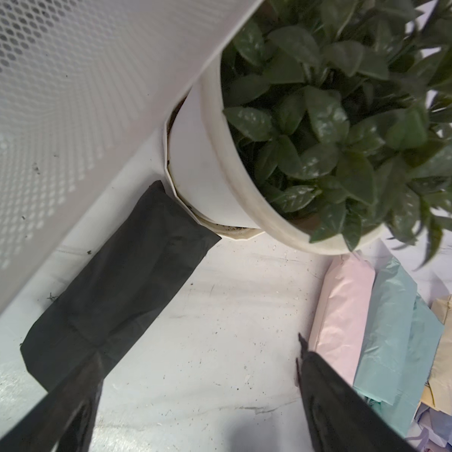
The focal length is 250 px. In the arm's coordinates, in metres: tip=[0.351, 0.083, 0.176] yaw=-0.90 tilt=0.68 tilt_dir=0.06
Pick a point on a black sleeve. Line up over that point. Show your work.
Black sleeve: pixel (120, 281)
Going straight down, the gripper lands at: (143, 300)
Gap right in the image ≈ -0.018 m
Gap up in the image ≈ 0.016 m
Image right, in the arm's axes = (cos(yaw), sin(yaw)) = (cos(-0.90), sin(-0.90)) = (0.622, -0.783)
Image up, in the arm's axes = (-sin(yaw), cos(yaw)) = (0.783, 0.622)
Move = gap right × image right + gap up × image up = -0.018 × (0.622, -0.783) + 0.016 × (0.783, 0.622) = (0.001, 0.024) m
Goal = tip + move = (0.351, 0.083) + (0.001, 0.024) = (0.352, 0.107) m
Distance to move = √(0.001² + 0.024²) = 0.024 m
Lined up already (within 0.02 m)? 0.024 ≥ 0.02, so no
